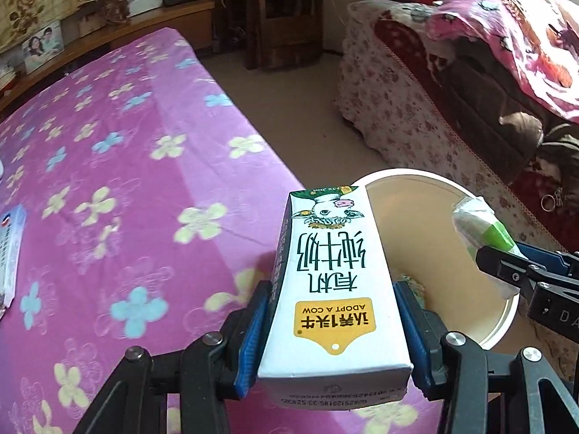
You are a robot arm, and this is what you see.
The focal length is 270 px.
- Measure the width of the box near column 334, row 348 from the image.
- 4.4 centimetres or so.
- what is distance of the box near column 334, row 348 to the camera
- Approximately 7.4 centimetres.
